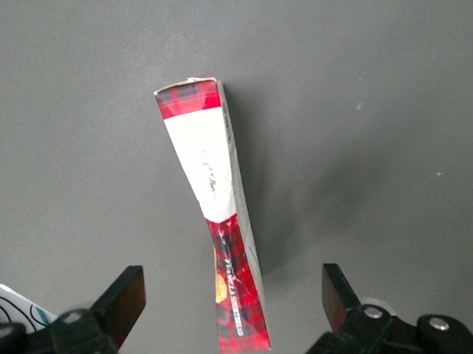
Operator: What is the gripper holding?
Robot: Nothing, it's empty
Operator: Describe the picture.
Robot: A long, narrow box with white and red plaid panels lies on a plain grey surface, with two dark gripper fingers at the bottom of the view.
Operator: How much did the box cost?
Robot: Can't tell from the photo
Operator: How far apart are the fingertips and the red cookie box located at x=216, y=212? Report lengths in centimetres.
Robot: 4.5 cm
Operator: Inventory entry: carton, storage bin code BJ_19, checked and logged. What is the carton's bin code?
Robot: The carton's bin code is BJ_19.
